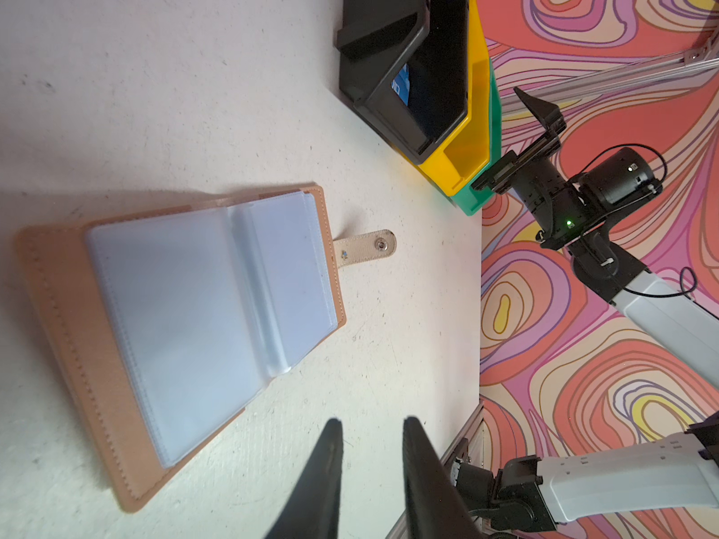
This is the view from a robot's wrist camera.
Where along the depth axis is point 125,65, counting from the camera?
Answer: 122 mm
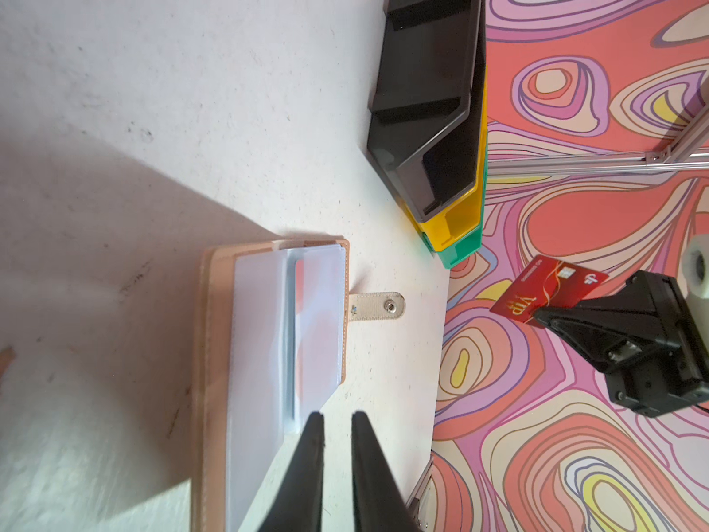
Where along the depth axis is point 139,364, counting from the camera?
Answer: 94 mm
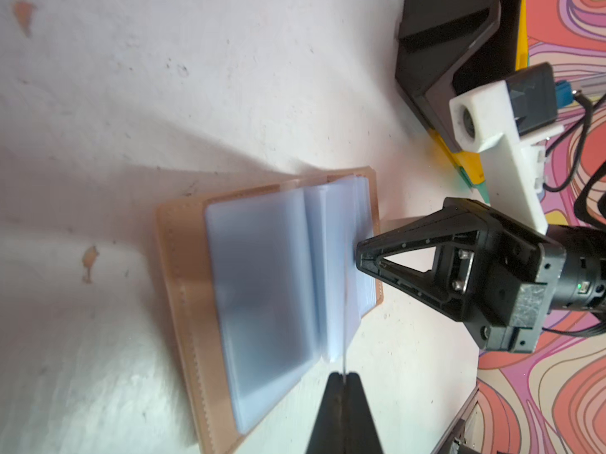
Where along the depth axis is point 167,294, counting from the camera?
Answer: 109 mm
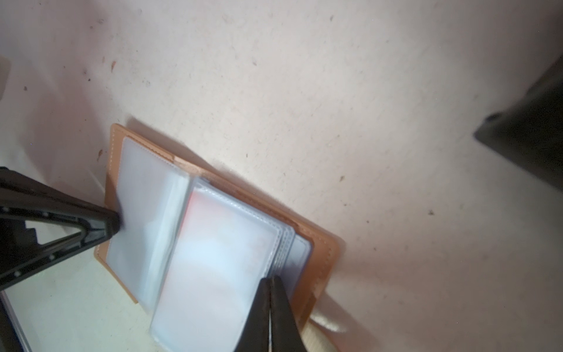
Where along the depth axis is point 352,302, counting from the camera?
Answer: 91 mm
